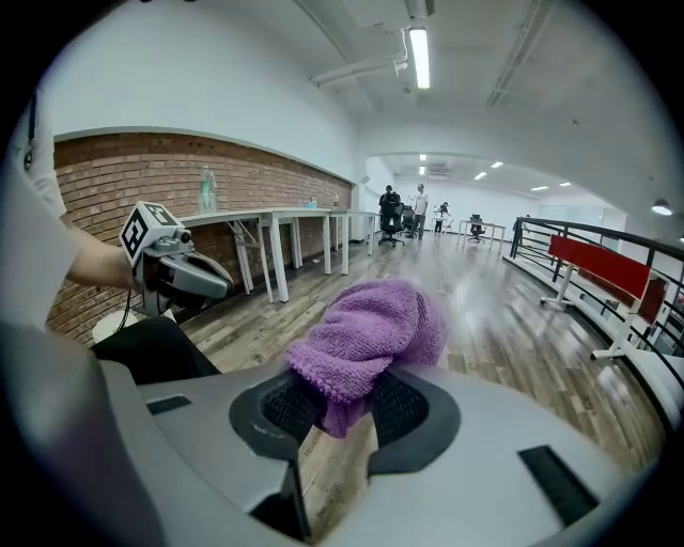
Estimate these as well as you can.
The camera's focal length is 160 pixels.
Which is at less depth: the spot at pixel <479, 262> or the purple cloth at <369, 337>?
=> the purple cloth at <369, 337>
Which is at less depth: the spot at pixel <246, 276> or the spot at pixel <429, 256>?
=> the spot at pixel <246, 276>
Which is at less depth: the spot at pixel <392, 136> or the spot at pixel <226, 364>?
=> the spot at pixel <226, 364>
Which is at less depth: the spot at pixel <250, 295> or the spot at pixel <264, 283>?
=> the spot at pixel <250, 295>
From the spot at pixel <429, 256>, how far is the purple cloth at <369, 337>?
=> 3.07 m
